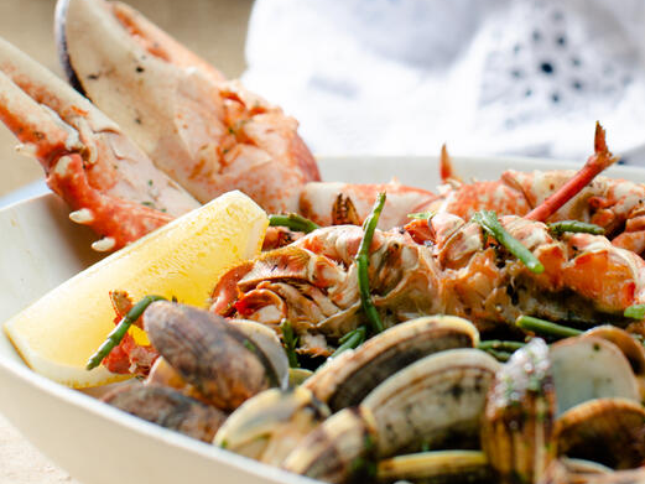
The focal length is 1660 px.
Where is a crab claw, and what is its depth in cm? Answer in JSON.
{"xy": [180, 103], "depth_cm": 52.1}
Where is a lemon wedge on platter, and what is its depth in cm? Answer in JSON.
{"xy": [136, 275], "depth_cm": 44.4}
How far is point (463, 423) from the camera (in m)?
0.36
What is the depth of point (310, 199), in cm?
51.2
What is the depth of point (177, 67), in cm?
52.9
